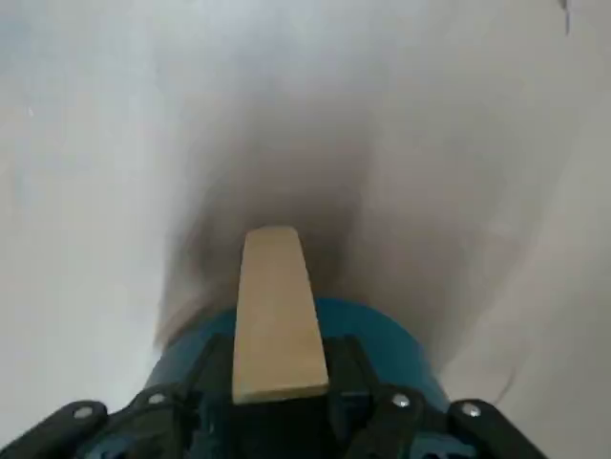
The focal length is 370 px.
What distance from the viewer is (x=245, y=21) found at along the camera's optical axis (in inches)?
7.69

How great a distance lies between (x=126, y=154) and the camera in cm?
21.5

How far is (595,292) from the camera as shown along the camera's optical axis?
313 mm

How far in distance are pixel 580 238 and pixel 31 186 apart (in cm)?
38.5

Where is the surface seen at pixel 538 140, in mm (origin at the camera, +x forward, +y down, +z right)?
(247, -63, 155)

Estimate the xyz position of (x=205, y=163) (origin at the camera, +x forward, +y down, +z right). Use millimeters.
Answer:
(224, -43, -62)

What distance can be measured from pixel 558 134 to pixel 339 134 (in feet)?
0.49

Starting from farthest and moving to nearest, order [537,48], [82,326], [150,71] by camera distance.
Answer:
[82,326]
[537,48]
[150,71]

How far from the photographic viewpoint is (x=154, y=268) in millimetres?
248

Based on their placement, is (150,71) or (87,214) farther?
(87,214)

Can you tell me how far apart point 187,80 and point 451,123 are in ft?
0.53

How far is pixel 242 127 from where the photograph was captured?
0.22 metres

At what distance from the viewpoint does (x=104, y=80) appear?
0.650 ft

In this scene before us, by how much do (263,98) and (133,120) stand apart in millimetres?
75

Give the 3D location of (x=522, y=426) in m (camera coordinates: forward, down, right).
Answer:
(0.379, 0.200, 0.222)

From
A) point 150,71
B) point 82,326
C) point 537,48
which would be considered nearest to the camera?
point 150,71

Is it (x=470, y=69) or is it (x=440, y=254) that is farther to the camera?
(x=440, y=254)

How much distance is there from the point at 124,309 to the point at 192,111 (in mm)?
146

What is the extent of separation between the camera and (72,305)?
0.823ft

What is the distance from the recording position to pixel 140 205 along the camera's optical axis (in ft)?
0.75

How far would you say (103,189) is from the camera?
0.728 ft

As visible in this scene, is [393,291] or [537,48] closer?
[537,48]

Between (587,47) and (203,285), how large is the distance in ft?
0.95
